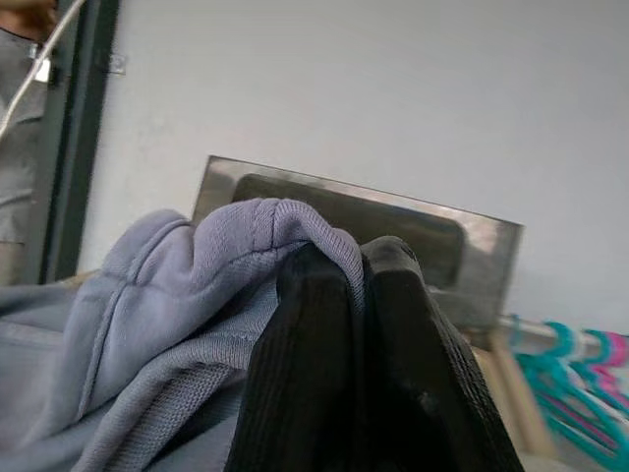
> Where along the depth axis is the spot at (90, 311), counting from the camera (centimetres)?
9.5
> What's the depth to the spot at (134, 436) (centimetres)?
8.7
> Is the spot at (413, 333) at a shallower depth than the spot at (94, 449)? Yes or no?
Yes
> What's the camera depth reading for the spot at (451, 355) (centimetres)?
6.0
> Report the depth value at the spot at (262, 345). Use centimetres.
6.4
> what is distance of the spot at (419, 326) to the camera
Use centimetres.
6.3
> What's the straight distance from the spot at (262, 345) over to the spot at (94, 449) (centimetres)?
5.1
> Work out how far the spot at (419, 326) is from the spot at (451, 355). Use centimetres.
0.6
